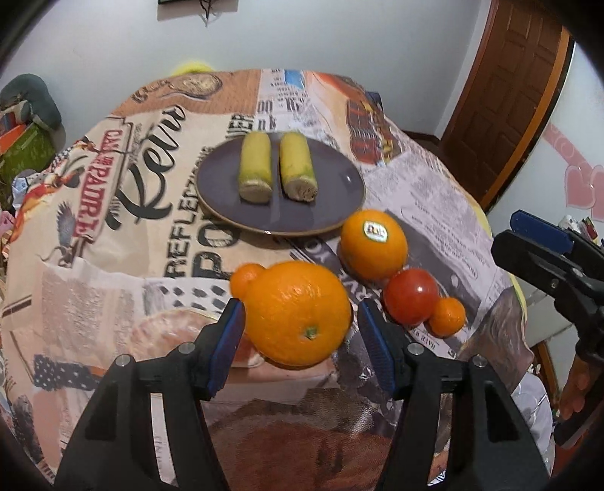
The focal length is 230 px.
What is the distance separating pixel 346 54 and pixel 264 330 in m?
1.572

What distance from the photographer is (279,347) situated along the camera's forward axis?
4.63 inches

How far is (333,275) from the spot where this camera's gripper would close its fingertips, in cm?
2.5

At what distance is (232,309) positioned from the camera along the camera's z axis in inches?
4.03

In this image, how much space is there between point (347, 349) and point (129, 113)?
535mm

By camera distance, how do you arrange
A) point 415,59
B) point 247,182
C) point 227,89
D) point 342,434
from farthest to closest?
point 415,59 > point 227,89 > point 247,182 > point 342,434

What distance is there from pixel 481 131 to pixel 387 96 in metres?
0.894

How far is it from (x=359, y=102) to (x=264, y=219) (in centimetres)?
44.4

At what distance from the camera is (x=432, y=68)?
123.2cm

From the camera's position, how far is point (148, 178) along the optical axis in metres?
0.241

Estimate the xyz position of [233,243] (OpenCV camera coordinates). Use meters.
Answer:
(-0.063, 0.000, 0.206)

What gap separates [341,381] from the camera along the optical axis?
0.451 ft

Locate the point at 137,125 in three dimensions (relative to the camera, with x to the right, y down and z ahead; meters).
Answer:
(-0.300, -0.214, 0.304)

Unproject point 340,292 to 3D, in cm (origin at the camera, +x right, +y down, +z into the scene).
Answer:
(2.2, 2.9, 13.3)

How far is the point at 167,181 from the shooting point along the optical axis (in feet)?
0.793

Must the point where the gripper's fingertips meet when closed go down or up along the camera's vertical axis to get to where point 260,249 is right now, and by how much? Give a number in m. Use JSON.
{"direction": "up", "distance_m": 0.029}

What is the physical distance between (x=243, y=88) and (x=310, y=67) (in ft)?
3.187

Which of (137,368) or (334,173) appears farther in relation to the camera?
(334,173)

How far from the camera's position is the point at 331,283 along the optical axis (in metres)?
0.131

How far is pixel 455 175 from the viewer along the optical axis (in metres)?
1.609

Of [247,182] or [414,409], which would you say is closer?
[414,409]

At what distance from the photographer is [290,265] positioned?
0.132m

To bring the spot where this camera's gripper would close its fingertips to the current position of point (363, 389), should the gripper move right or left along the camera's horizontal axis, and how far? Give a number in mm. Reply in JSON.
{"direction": "right", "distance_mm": 42}

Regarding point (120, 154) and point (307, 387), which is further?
point (120, 154)

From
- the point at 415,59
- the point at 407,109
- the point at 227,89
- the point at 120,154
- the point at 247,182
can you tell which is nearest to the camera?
the point at 247,182

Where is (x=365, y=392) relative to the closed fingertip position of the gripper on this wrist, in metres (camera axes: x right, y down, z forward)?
(0.044, 0.068, 0.003)

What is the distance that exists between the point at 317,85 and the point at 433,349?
573mm
